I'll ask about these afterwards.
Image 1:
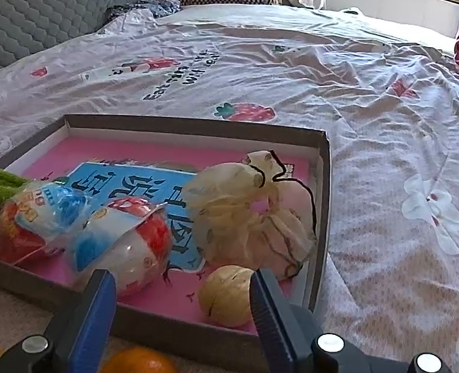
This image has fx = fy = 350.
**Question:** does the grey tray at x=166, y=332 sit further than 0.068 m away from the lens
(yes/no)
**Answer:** Yes

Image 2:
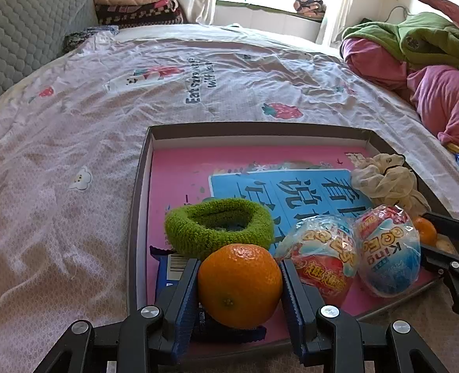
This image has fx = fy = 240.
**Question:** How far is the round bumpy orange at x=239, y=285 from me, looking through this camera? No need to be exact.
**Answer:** 0.09 m

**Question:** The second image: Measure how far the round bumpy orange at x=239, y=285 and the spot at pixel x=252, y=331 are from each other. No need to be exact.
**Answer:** 0.05 m

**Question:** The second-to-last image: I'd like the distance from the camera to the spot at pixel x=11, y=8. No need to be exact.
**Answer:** 0.79 m

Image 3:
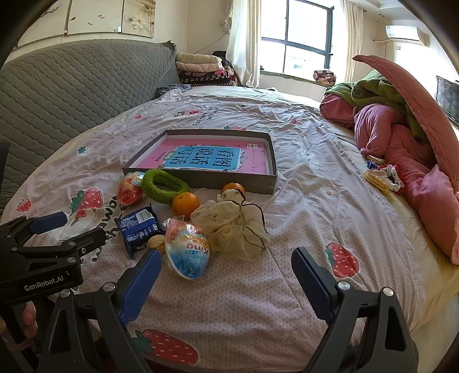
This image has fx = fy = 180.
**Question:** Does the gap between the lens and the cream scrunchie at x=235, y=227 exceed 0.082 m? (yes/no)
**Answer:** Yes

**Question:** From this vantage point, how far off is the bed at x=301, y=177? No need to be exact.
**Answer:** 0.34 m

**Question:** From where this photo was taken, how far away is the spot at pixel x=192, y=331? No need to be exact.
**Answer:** 0.14 m

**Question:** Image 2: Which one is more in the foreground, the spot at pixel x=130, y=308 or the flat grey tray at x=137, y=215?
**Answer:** The spot at pixel x=130, y=308

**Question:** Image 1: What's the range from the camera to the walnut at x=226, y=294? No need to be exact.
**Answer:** 0.16 m

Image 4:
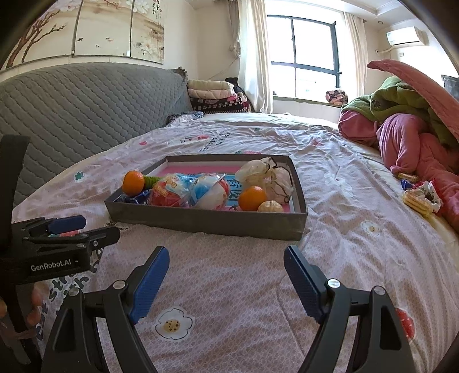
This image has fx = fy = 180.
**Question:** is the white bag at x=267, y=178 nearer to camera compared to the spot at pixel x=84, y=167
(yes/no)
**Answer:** Yes

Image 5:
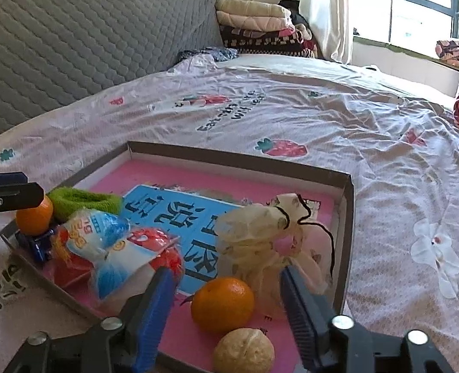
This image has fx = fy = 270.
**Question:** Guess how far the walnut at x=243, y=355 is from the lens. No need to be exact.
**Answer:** 0.11 m

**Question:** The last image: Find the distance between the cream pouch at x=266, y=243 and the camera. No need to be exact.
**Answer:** 0.17 m

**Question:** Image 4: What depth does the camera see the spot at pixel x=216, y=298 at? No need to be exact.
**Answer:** 0.14 m

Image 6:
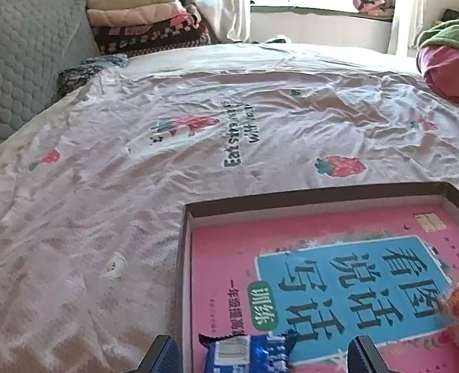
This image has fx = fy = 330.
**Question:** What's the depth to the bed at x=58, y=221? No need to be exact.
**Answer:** 0.35 m

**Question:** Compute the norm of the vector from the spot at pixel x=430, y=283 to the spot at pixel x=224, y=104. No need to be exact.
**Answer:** 0.51 m

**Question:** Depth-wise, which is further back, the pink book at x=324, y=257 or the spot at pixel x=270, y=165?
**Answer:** The spot at pixel x=270, y=165

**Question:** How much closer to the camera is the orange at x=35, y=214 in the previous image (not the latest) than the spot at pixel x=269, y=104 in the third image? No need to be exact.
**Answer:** 0.65 m

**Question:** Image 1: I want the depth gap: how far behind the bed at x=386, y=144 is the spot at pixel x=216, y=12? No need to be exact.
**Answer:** 0.95 m

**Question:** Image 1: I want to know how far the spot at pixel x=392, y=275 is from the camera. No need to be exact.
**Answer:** 0.21 m

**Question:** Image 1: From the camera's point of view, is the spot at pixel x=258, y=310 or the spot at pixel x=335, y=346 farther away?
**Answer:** The spot at pixel x=258, y=310

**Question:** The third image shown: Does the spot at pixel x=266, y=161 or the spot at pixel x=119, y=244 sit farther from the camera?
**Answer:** The spot at pixel x=266, y=161

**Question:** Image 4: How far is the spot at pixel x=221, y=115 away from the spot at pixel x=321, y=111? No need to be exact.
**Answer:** 1.96 m

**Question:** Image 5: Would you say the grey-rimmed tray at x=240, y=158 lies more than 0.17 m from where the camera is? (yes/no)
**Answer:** Yes

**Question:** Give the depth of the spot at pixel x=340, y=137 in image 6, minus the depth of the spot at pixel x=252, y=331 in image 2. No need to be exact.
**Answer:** 0.39 m

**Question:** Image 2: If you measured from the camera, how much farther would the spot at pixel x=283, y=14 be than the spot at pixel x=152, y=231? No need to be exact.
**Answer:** 2.08 m

